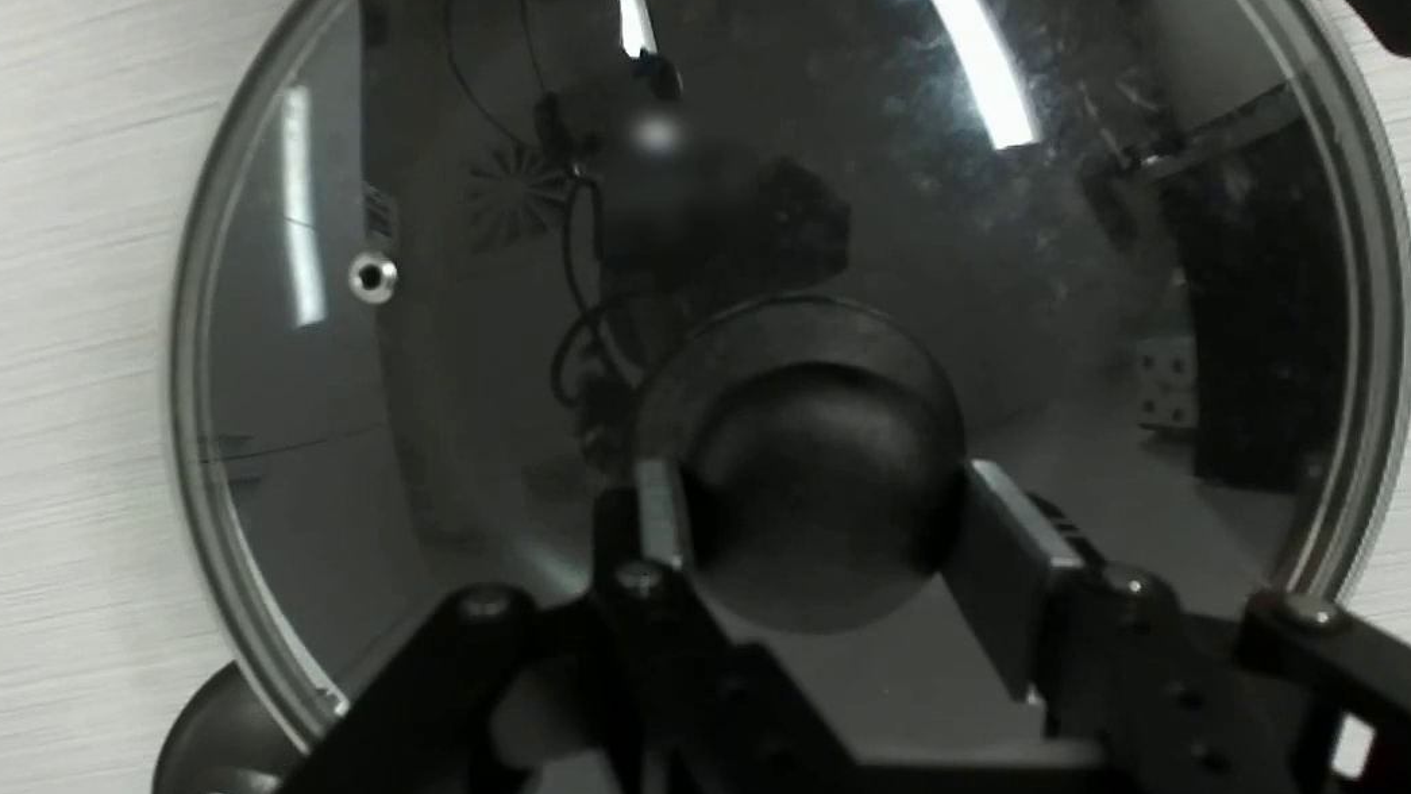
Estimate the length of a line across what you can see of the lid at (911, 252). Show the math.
Real size ≈ 25.5 cm
Endpoints: (173, 356), (1395, 185)
Apparent size = sqrt((1395 - 173)^2 + (356 - 185)^2) = 1234 px
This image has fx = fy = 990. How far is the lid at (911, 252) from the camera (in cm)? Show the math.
Distance = focal length * real size / apparent size = 990 * 25.5 / 1234 = 20.5 cm
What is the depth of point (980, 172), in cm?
20.0
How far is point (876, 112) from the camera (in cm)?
19.8
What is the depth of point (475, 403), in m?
0.217
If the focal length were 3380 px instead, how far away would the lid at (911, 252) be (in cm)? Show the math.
Distance = focal length * real size / apparent size = 3380 * 25.5 / 1234 = 69.8 cm
